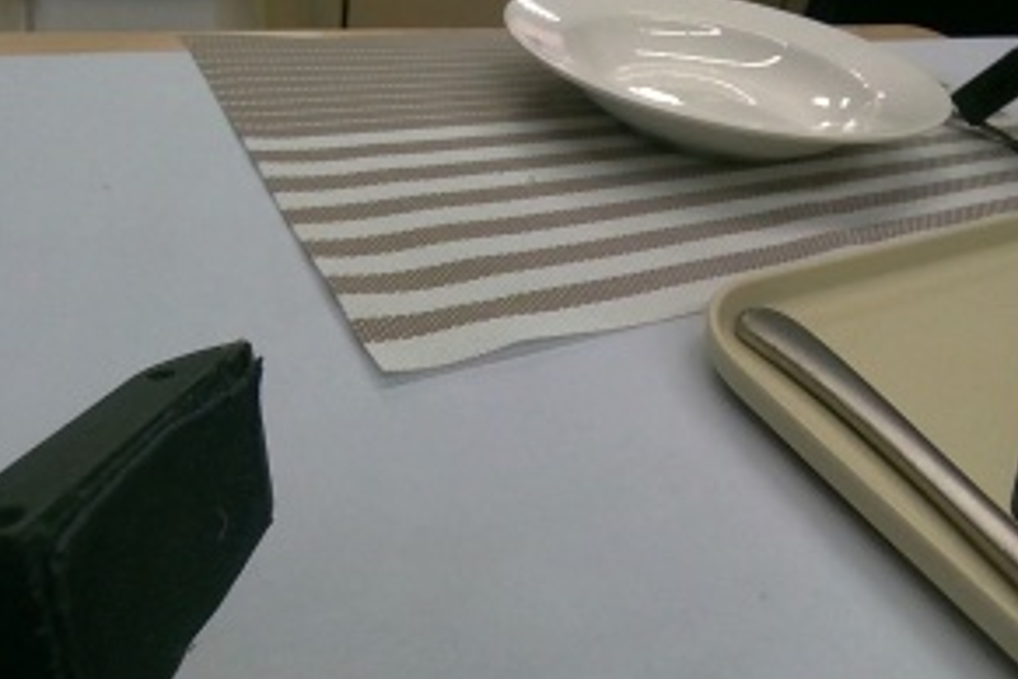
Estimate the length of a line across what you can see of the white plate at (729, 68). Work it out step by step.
Actual size ≈ 19.2 cm
Opposite edges: (508, 28), (938, 124)
Size in the image = √((938 - 508)² + (124 - 28)²) = 441 px
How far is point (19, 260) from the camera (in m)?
0.216
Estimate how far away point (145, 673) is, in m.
0.067
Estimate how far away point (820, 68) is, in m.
0.409
